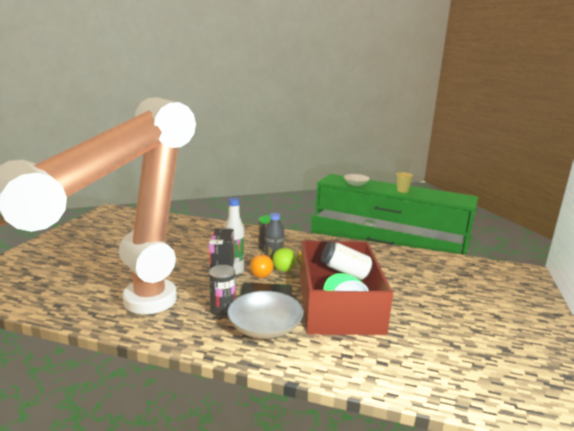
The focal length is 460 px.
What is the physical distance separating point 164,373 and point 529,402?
5.751 ft

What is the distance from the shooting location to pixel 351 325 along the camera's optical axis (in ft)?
3.652

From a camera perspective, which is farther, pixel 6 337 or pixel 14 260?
pixel 6 337

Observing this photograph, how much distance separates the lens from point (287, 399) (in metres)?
2.111

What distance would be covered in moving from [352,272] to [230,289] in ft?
1.077

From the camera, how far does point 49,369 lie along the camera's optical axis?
223.8 cm

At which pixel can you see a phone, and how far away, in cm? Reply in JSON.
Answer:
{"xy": [266, 286], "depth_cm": 131.2}

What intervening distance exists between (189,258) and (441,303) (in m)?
0.786

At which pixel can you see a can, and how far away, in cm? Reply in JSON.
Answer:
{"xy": [221, 289], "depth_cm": 114.0}

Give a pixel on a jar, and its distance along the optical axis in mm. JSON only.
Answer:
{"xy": [346, 259], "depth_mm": 1203}

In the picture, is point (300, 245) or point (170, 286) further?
point (300, 245)

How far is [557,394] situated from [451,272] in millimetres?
541

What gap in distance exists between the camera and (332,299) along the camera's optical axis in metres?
1.085

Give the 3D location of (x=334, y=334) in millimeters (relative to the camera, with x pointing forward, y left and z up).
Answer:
(1121, -118, -292)

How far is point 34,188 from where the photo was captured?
789mm

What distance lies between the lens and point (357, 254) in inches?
48.02

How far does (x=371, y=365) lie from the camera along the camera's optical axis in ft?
3.338

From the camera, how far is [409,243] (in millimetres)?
2509

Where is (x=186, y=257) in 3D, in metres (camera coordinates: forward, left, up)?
(1.490, 0.327, -0.136)

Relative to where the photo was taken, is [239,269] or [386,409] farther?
[239,269]

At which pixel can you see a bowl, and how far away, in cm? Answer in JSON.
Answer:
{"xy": [265, 314], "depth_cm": 118.4}
